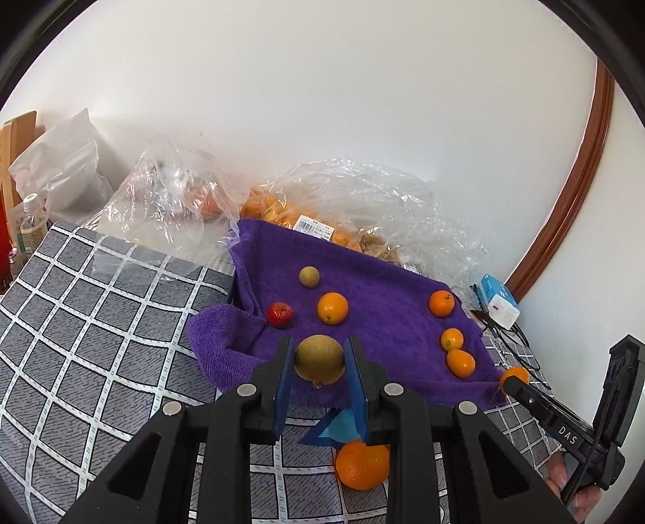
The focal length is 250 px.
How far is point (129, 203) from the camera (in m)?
0.213
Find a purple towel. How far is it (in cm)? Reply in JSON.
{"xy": [390, 317], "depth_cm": 30.4}
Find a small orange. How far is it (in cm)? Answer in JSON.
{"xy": [460, 362], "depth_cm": 25.0}
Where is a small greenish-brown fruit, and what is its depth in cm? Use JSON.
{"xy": [319, 353], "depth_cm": 11.5}
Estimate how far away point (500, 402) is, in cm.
24.0
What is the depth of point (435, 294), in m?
0.355
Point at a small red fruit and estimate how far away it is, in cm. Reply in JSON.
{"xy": [278, 313], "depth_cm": 21.4}
